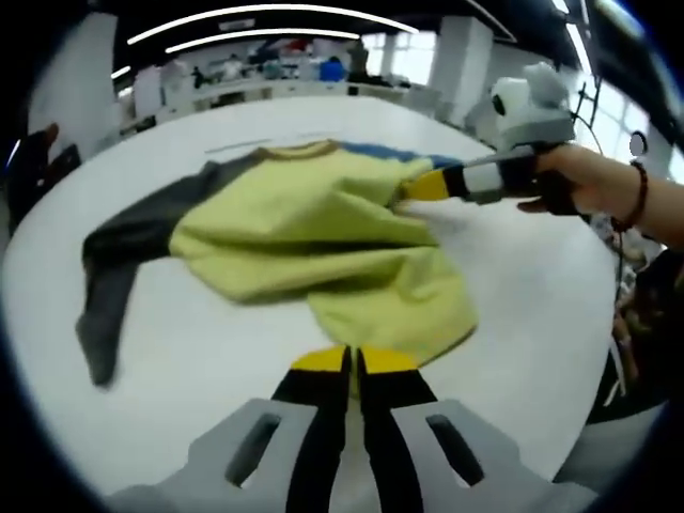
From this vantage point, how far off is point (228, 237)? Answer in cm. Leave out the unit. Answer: 16.5
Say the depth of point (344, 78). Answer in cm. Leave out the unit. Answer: 206.0
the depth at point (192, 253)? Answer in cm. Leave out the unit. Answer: 15.5
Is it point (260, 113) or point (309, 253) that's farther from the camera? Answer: point (260, 113)
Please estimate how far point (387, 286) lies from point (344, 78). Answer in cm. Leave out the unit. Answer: 275.8
